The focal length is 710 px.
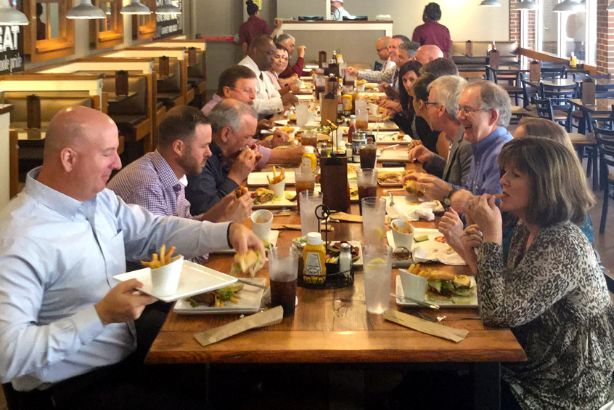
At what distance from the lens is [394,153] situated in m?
3.94

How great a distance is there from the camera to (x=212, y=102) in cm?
439

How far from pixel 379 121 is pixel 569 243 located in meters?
3.65

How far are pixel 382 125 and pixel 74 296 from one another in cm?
358

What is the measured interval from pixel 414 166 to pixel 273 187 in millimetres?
998

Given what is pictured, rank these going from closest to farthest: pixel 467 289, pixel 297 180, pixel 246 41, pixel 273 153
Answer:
pixel 467 289 → pixel 297 180 → pixel 273 153 → pixel 246 41

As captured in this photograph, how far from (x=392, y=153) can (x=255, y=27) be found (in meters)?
7.67

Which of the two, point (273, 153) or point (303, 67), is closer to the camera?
point (273, 153)

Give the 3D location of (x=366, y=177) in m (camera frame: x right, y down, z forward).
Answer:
(0.23, -0.10, 2.73)

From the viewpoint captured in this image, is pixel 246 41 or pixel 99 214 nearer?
pixel 99 214

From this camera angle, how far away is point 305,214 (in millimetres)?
2387

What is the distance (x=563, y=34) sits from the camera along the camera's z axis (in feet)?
38.6

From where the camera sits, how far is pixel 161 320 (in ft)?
7.58

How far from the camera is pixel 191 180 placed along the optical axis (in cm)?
303

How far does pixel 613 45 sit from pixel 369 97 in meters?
3.78

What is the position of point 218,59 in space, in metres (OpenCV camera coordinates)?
(-1.59, -2.60, 12.68)

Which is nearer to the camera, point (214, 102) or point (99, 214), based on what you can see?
point (99, 214)

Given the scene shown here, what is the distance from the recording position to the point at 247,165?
3.14 meters

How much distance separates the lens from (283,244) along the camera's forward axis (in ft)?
7.68

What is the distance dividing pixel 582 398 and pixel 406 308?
1.57ft

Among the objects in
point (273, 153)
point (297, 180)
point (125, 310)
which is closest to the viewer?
point (125, 310)

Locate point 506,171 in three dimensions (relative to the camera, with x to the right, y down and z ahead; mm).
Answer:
(546, -93, 1943)

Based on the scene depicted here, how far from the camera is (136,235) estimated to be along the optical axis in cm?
221
